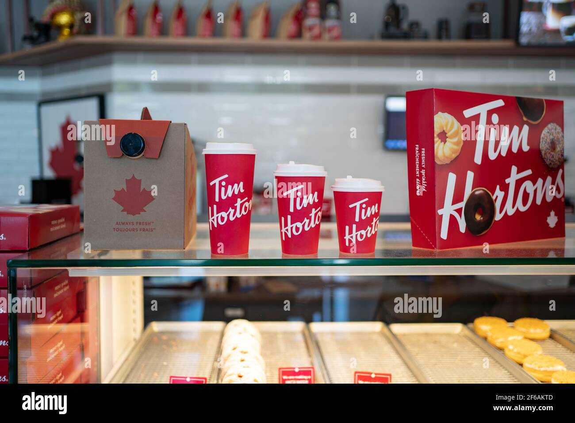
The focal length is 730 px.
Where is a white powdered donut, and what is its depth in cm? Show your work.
Position in the image: (244, 375)
Edge pixels: (224, 376), (265, 375)
Size in the image = sqrt((265 - 224)^2 + (376 - 375)^2) = 41 px
True size ≈ 8.6 cm
Distance from the camera = focal length * true size / size in the image = 730 * 8.6 / 41 = 153.1 cm
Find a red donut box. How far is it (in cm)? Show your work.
Position in the image: (485, 163)
Edge pixels: (407, 143), (563, 195)
Size in the image = sqrt((563 - 407)^2 + (195 - 143)^2) = 164 px
True size ≈ 30.5 cm
Distance from the camera = focal length * true size / size in the image = 730 * 30.5 / 164 = 135.8 cm
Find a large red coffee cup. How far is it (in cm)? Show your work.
Position in the image: (229, 195)
Edge pixels: (229, 143), (229, 254)
Size in the image = 254 - 143 = 111 px
True size ≈ 19.0 cm
Distance from the camera = focal length * true size / size in the image = 730 * 19.0 / 111 = 125.0 cm
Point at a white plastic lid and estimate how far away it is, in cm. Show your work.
Position in the image: (229, 148)
Edge pixels: (204, 148), (254, 148)
Size in the image = 254 - 204 = 50 px
True size ≈ 8.5 cm
Distance from the camera = focal length * true size / size in the image = 730 * 8.5 / 50 = 124.1 cm
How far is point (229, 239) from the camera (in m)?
1.245
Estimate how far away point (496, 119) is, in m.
1.358
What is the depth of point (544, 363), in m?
1.572
